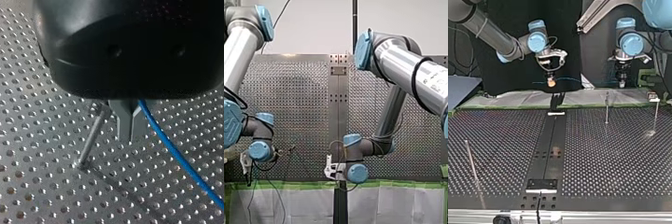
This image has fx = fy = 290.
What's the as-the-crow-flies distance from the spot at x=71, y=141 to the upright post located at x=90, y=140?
The actual distance between the spot at x=71, y=141 and the upright post located at x=90, y=140 is close to 6.4 cm.
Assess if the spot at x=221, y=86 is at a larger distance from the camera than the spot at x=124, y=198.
yes
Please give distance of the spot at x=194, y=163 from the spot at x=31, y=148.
The actual distance between the spot at x=194, y=163 and the spot at x=31, y=148 is close to 21.5 cm.
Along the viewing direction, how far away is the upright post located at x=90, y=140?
The z-distance from the camera to the upright post located at x=90, y=140 is 30.2 cm.
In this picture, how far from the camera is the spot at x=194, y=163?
In camera coordinates, the spot at x=194, y=163 has a depth of 39.0 cm.
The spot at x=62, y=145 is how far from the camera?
From where the picture was taken, the spot at x=62, y=145 is about 35.2 cm away.
